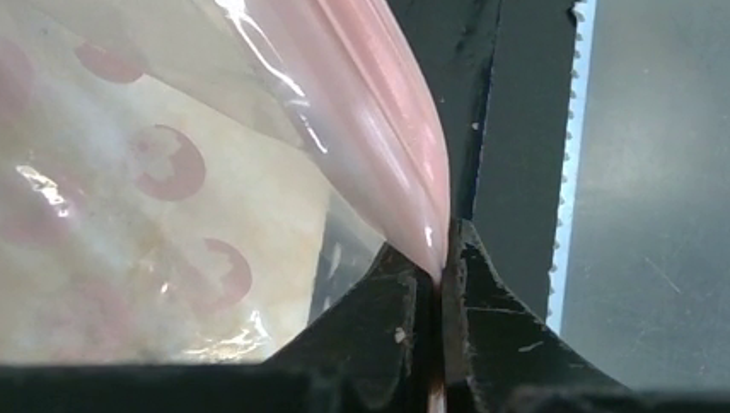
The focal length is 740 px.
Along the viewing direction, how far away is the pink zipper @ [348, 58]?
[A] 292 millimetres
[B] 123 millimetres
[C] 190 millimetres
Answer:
[B] 123 millimetres
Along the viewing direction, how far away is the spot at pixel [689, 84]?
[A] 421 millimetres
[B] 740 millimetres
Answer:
[A] 421 millimetres
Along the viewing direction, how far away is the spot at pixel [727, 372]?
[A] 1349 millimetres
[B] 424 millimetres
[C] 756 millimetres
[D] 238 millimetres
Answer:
[B] 424 millimetres
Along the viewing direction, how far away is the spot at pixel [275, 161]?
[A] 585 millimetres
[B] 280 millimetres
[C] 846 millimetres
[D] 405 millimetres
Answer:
[B] 280 millimetres
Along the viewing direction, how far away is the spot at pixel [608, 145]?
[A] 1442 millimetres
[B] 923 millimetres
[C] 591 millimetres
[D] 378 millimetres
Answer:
[D] 378 millimetres
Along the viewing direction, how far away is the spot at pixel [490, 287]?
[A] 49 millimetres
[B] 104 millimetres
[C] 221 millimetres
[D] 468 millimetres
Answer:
[B] 104 millimetres
